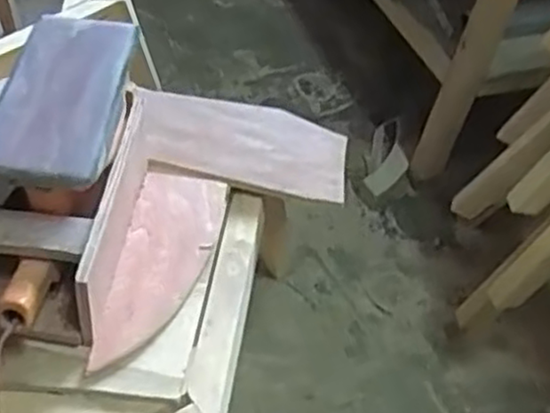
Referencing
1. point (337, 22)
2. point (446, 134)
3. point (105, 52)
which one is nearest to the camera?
point (105, 52)

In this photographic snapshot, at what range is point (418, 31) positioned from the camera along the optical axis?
140.1cm

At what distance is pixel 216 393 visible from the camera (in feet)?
2.377

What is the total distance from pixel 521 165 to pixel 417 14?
0.436m

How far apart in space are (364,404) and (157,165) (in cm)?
54.3

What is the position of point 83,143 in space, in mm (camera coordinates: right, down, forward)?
(-168, -56, 615)

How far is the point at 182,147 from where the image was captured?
0.909m

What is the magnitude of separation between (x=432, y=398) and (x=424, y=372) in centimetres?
4.6

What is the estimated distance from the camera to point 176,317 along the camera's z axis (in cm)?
75.7

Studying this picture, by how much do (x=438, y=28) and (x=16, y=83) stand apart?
3.005ft

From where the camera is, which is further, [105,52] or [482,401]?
[482,401]

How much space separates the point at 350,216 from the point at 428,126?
0.230 metres

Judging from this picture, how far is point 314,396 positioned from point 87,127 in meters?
0.682

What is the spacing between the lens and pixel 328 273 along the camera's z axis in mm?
1321

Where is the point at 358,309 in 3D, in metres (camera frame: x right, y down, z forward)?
(0.145, 0.178, 1.282)

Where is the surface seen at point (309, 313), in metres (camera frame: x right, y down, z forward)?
(0.058, 0.183, 1.264)

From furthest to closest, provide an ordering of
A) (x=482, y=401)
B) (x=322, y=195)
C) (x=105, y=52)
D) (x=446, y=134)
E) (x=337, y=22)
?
(x=337, y=22)
(x=446, y=134)
(x=482, y=401)
(x=322, y=195)
(x=105, y=52)

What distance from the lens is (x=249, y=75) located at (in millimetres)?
1690

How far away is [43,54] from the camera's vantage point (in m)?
0.711

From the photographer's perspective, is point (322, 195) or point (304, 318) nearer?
point (322, 195)

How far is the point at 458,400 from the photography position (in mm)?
1196

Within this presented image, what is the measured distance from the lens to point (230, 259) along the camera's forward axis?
840mm
